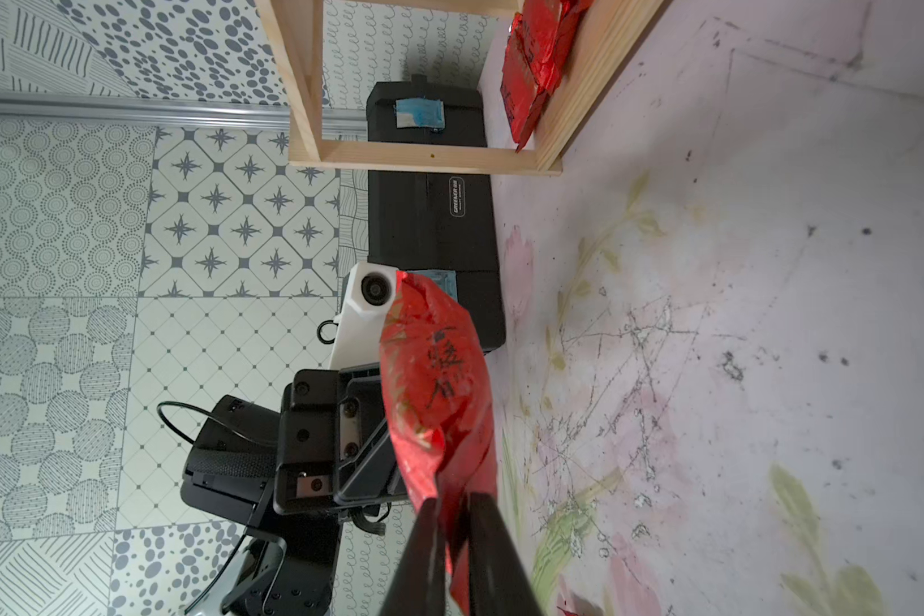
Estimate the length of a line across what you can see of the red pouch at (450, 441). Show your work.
Actual size ~ 2.6 cm
Endpoints: (395, 451), (494, 434)
Apparent size = sqrt((494 - 395)**2 + (451 - 434)**2) = 100 px
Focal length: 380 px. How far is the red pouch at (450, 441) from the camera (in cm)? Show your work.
Depth = focal length * actual size / apparent size = 380 * 2.6 / 100 = 9.9 cm
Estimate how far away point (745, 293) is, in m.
0.166
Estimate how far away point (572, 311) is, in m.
0.324
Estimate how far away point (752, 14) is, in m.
0.160
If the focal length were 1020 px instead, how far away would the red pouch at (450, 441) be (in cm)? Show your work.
Depth = focal length * actual size / apparent size = 1020 * 2.6 / 100 = 26.5 cm
